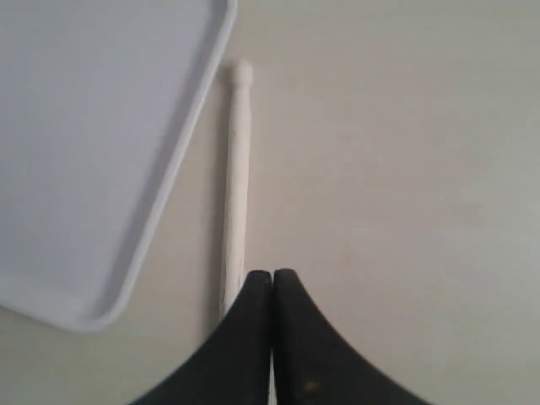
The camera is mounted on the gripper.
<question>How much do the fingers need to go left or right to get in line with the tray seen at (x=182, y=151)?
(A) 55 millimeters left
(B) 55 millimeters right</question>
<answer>A</answer>
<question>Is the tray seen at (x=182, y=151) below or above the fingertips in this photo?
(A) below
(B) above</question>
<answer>B</answer>
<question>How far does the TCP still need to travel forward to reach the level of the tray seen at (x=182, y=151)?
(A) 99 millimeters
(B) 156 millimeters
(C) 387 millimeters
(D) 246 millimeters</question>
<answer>B</answer>
